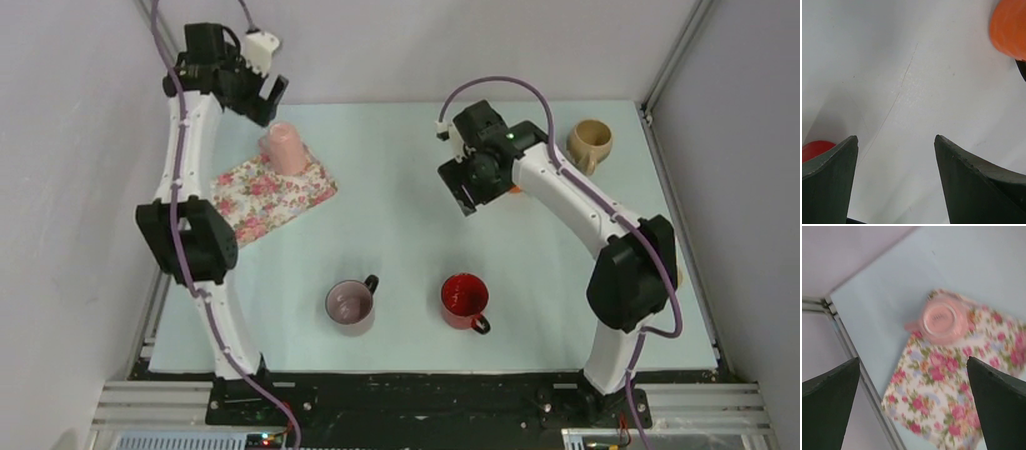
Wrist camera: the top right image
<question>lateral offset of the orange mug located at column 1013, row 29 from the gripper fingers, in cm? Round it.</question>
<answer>Approximately 13cm right.</answer>
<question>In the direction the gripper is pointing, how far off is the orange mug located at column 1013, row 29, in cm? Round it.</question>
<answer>12cm in the pointing direction.</answer>
